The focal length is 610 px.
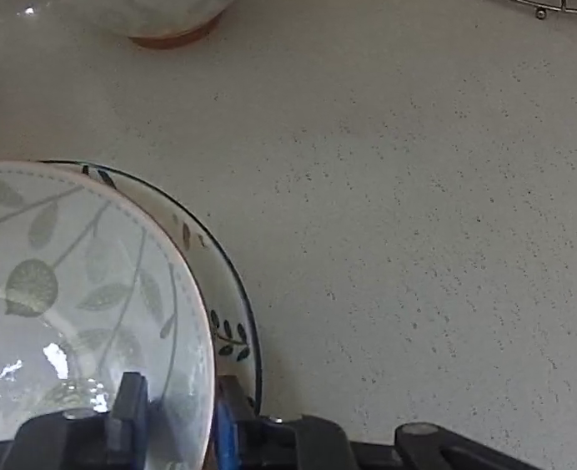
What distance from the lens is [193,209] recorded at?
0.248 m

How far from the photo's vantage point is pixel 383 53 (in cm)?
29.3

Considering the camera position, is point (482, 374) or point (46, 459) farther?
point (482, 374)

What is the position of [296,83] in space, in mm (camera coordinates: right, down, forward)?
(5, -71, 285)

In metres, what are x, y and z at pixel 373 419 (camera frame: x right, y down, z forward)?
(0.029, 0.060, 0.196)

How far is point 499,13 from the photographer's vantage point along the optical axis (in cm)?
30.8

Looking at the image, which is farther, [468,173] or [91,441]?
[468,173]

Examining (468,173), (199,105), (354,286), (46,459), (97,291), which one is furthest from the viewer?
(199,105)

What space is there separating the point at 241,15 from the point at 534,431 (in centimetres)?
24.8

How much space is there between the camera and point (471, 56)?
0.290 meters

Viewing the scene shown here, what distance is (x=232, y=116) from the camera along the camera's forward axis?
0.275m

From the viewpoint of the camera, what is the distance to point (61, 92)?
0.294 metres

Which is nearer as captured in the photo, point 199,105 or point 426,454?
point 426,454

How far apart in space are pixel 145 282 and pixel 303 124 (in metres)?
0.131

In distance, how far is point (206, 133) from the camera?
27.0 centimetres

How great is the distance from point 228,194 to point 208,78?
73mm

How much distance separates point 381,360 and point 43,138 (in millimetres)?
187

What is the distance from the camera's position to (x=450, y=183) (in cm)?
24.7

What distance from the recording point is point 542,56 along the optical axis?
28.8 cm

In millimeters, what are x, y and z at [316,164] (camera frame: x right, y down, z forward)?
(12, -29, 256)

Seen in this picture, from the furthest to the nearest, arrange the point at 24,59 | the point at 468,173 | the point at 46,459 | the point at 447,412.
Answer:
the point at 24,59 → the point at 468,173 → the point at 447,412 → the point at 46,459

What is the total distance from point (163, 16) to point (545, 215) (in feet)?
0.608
